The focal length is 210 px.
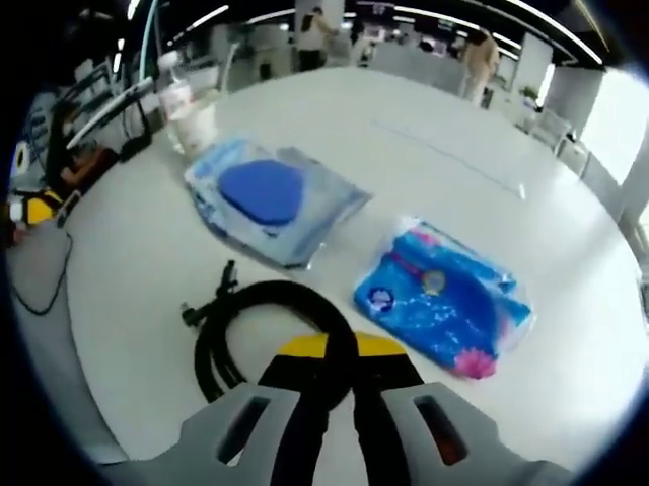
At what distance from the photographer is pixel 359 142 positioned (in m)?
0.28

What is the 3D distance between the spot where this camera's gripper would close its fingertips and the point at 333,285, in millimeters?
38

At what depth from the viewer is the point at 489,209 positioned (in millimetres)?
218

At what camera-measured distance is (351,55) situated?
193.1 cm

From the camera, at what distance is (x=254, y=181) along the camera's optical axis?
0.21 m

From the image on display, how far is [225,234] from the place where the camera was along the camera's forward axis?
181mm

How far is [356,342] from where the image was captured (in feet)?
0.30

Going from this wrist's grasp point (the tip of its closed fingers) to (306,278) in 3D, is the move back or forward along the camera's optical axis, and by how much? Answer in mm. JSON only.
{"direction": "forward", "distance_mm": 32}

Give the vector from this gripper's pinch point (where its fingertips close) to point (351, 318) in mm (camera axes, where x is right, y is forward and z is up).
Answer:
(1, 15, -1)

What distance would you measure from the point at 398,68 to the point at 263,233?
1010mm

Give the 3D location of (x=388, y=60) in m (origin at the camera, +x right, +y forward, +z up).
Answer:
(0.256, 0.718, 0.822)

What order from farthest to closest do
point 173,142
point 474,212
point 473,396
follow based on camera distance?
point 173,142 → point 474,212 → point 473,396

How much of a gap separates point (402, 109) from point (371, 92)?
5.27 inches

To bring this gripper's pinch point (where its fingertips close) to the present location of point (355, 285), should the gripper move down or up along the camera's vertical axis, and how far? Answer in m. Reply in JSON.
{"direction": "up", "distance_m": 0.020}

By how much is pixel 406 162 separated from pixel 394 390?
0.860ft

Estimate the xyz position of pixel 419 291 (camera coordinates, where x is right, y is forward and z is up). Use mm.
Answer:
(63, 146, -39)

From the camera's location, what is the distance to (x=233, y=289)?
14.6cm

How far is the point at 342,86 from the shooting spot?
1.619 feet

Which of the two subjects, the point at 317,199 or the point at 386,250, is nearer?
the point at 386,250

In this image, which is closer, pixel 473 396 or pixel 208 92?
pixel 473 396

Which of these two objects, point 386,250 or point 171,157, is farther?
point 171,157

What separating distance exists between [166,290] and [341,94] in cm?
51.4

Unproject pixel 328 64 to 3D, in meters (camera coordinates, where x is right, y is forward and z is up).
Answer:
(-0.069, 2.143, 2.275)

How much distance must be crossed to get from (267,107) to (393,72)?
28.98 inches

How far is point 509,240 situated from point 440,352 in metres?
0.17

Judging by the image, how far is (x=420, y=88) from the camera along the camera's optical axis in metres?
0.58

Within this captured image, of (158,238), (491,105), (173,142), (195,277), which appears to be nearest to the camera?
(195,277)
